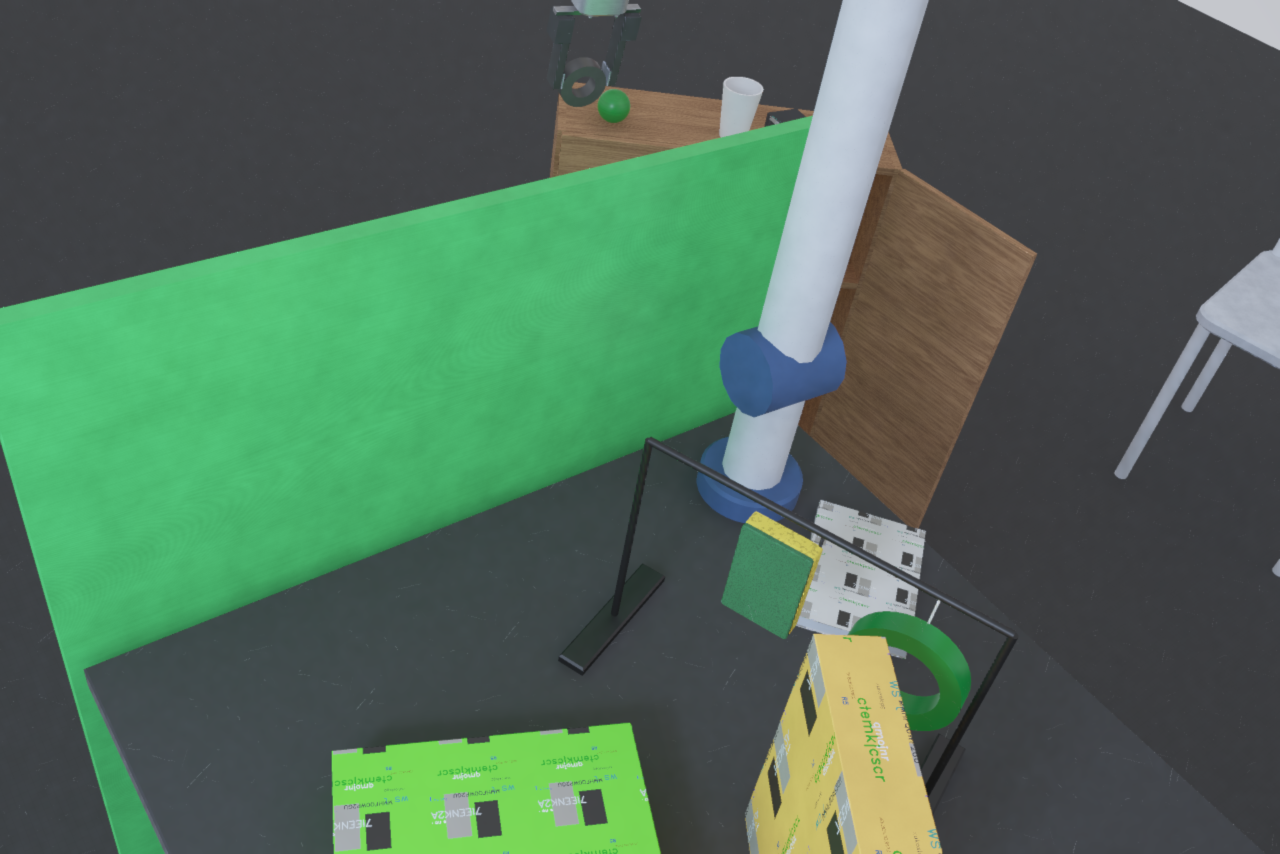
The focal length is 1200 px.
lens-to-book at (856, 579) distance - 1.335m
less depth (the sponge at (771, 574) vs the spot at pixel (728, 474)) - the sponge at (771, 574)
Distance (the sponge at (771, 574), the spot at pixel (537, 543)) - 0.352m
depth of the spot at pixel (537, 543) - 1.329m
the spot at pixel (433, 793) vs the spot at pixel (1194, 250) farther - the spot at pixel (1194, 250)
lens-to-spot at pixel (749, 610) distance - 1.104m
real distance the book at (856, 579) to the spot at pixel (749, 610) - 0.270m
